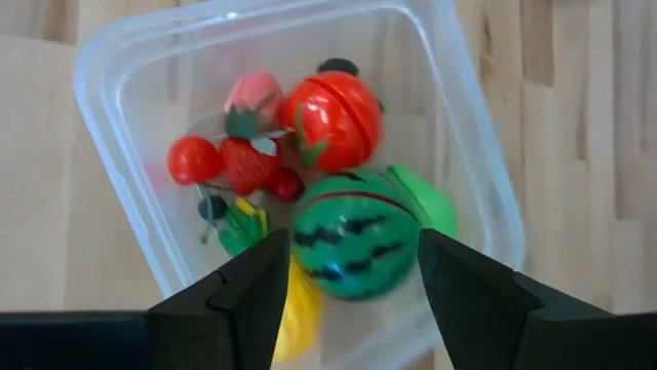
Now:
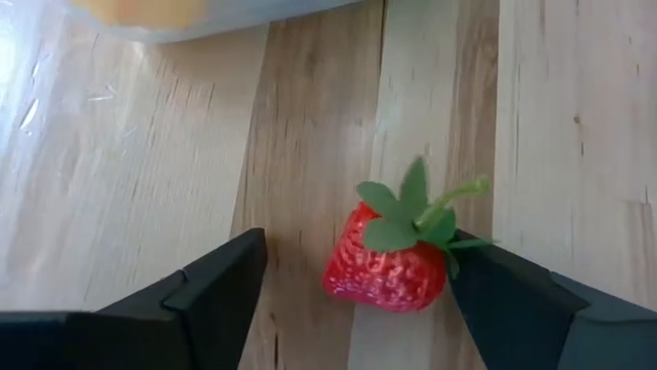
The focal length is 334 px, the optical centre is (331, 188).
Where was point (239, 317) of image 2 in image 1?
on the gripper
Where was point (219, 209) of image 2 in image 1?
out of view
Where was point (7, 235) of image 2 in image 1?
out of view
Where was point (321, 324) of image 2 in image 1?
out of view
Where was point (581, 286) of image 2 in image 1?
on the gripper
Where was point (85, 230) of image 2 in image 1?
out of view
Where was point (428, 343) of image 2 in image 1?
out of view
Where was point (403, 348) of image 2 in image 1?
out of view
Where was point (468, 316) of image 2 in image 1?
on the gripper
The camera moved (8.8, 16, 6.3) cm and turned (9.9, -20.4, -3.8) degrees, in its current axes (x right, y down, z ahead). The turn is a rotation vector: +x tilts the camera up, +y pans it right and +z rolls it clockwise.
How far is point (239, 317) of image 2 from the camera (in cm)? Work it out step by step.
In image 1: it moves with the camera, so can't triangulate
Depth ≈ 8.3 cm
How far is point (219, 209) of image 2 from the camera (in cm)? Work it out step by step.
In image 1: out of view, so can't triangulate
Depth ≈ 10.9 cm
